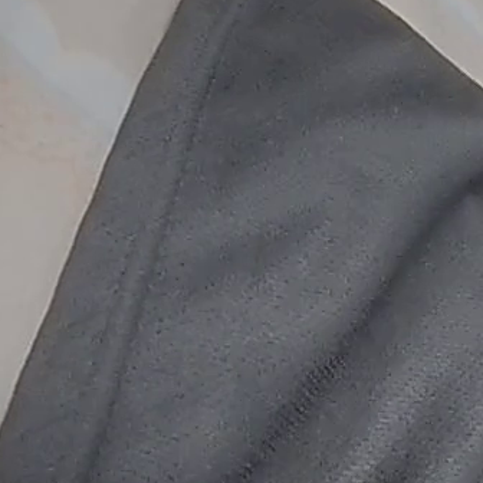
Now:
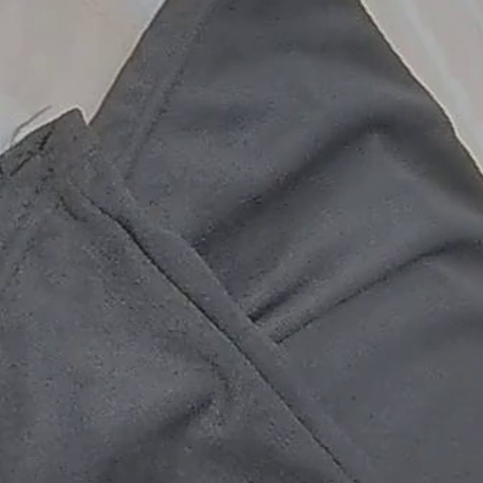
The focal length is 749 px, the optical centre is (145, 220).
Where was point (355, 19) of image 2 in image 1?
[404, 48]
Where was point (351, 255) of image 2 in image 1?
[478, 386]
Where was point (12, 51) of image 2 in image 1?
out of view
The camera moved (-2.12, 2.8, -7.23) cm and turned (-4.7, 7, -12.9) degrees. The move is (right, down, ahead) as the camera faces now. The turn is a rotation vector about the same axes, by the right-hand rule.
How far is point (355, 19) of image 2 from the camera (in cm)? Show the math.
Match in image 1: (404, 48)
Lens distortion: too large to triangulate
Depth ~ 27.8 cm
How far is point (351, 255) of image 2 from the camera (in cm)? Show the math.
Match in image 1: (478, 386)
Lens distortion: too large to triangulate
Depth ~ 25.0 cm
